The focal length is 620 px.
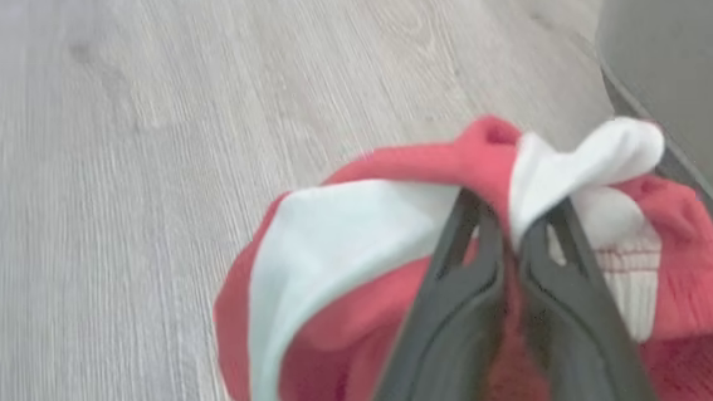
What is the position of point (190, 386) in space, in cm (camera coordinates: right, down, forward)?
(-12.5, 14.4, 56.1)

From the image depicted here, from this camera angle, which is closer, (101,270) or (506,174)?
(506,174)

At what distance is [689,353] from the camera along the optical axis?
0.117 m

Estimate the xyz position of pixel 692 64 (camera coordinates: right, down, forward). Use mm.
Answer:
(259, -104, 432)

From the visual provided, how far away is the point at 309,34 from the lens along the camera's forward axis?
2.617 feet

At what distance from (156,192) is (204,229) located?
0.229 ft

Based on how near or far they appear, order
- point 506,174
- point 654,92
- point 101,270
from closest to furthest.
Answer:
1. point 506,174
2. point 654,92
3. point 101,270

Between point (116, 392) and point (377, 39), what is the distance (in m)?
0.458

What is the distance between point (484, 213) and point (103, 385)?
0.537 m

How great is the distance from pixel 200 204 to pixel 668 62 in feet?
1.513

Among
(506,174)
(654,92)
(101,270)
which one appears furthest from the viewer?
(101,270)

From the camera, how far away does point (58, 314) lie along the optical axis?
61.3 cm

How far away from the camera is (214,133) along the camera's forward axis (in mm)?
715

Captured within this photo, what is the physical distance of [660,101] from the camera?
0.484m

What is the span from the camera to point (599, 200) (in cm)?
10.3

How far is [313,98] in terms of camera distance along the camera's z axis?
73.3cm

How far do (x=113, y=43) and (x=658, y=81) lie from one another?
2.104 ft

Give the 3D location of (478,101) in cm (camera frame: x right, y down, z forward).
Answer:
(13.6, -11.4, 70.4)

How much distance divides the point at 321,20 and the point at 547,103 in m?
0.316

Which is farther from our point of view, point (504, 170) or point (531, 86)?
point (531, 86)

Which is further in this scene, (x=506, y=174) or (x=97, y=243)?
(x=97, y=243)

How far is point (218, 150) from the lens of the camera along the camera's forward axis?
0.702m

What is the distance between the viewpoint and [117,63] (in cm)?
79.4
